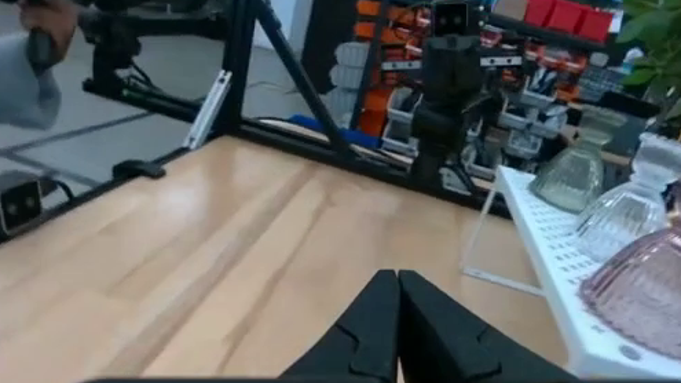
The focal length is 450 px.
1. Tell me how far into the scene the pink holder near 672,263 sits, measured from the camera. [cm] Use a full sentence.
The z-distance from the camera to the pink holder near 672,263 is 22.6 cm.
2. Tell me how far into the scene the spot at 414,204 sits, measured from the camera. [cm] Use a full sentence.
The z-distance from the camera to the spot at 414,204 is 70.9 cm.
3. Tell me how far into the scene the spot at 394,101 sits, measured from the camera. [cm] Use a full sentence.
The z-distance from the camera to the spot at 394,101 is 234.4 cm.
